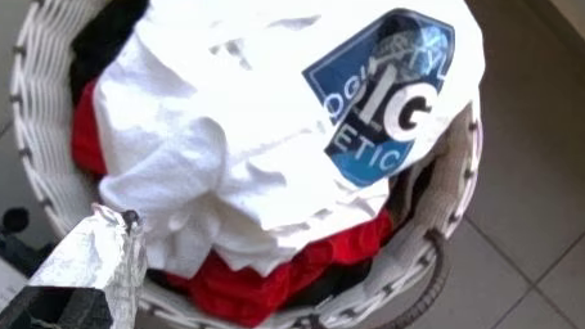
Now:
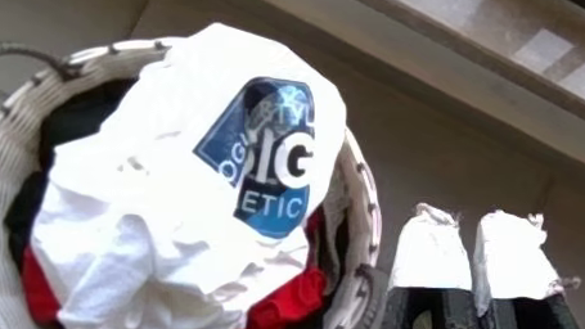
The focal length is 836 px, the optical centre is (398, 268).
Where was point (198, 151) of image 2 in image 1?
[308, 74]
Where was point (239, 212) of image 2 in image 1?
[330, 148]
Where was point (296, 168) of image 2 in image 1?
[407, 121]
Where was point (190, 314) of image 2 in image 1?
[241, 234]
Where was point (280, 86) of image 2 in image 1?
[424, 26]
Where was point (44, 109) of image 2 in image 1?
out of view
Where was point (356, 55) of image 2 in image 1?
out of view
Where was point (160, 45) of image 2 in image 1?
out of view
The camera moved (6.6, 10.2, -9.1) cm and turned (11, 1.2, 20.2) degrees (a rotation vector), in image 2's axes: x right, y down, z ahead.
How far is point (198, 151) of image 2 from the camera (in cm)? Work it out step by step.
In image 1: (308, 74)
Lens distortion: small
With the camera's turn undone = (308, 74) rotated by (-11, -1.2, -20.2) degrees = (260, 279)
Shift in y = 279 - 151 = 128 px
Pixels from centre = 279 - 268 = 11 px
Depth = (focal length · move down - pixels from centre · move ahead) / shift = (836 · 10.2 - 11 · (-9.1)) / 128 = (8527.2 - (-100.1)) / 128 = 8627.3 / 128 = 67.4 cm
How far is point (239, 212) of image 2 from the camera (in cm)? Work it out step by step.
In image 1: (330, 148)
Lens distortion: small
With the camera's turn undone = (330, 148) rotated by (-11, -1.2, -20.2) degrees = (304, 340)
Shift in y = 340 - 212 = 128 px
Pixels from centre = 340 - 268 = 72 px
Depth = (focal length · move down - pixels from centre · move ahead) / shift = (836 · 10.2 - 72 · (-9.1)) / 128 = (8527.2 - (-655.2)) / 128 = 9182.4 / 128 = 71.7 cm
